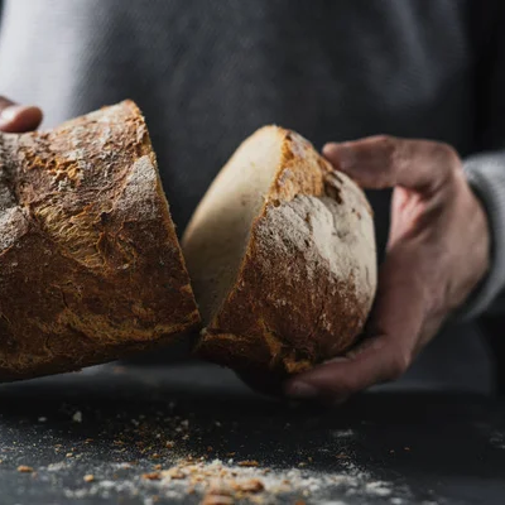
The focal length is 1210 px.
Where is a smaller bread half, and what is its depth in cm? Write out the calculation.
Pixel: (280, 258)
Edge pixels: (275, 371), (285, 129)
Apparent size = √((285 - 275)² + (371 - 129)²) = 242 px
Actual size ≈ 12.6 cm
Distance from the camera = focal length · actual size / apparent size = 1210 · 12.6 / 242 = 63.0 cm
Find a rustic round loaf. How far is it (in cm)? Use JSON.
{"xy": [37, 253], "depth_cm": 58.8}
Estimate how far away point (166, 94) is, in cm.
79.0
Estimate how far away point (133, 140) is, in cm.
61.5
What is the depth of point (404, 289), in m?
0.683
